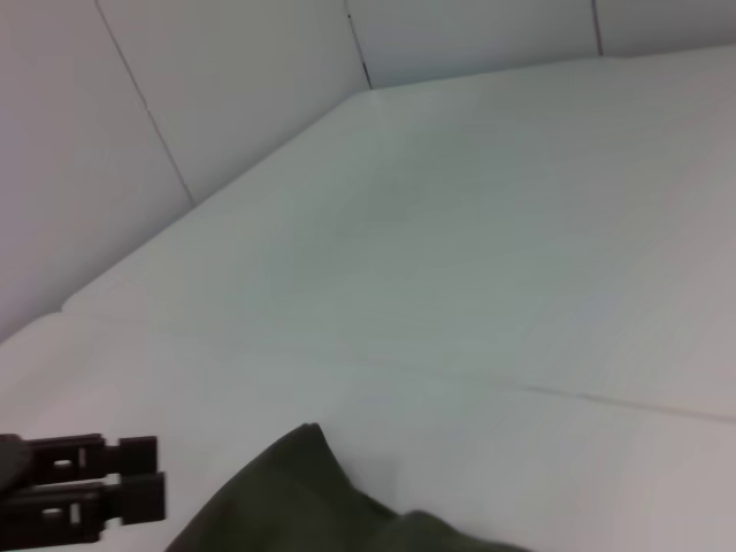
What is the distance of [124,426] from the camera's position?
1.670 ft

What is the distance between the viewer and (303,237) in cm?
69.9

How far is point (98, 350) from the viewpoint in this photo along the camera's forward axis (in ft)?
2.079

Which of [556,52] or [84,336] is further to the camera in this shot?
[556,52]

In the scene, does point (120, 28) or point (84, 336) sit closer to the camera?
point (84, 336)

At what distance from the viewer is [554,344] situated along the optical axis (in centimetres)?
43.0

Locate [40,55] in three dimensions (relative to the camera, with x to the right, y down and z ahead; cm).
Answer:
(-35.2, -23.5, 74.2)

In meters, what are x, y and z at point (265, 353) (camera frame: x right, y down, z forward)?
(-0.083, 0.058, 0.532)

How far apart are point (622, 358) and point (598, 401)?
3.7cm

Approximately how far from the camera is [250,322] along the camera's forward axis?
582 mm

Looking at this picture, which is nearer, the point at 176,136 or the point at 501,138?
the point at 501,138

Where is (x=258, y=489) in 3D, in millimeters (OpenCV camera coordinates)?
(-62, 113, 375)

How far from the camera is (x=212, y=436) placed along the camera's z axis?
463 mm

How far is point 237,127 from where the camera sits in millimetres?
954

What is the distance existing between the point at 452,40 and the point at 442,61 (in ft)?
0.126

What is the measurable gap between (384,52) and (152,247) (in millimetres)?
485

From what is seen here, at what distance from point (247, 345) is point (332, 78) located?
636 millimetres

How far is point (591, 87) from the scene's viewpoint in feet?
2.616

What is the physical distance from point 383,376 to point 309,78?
2.272 feet

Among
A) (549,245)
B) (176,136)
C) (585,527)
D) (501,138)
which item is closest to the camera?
(585,527)

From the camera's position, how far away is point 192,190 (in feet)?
2.992

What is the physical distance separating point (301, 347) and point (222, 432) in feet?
0.297

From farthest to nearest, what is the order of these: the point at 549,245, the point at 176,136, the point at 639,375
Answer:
the point at 176,136 → the point at 549,245 → the point at 639,375
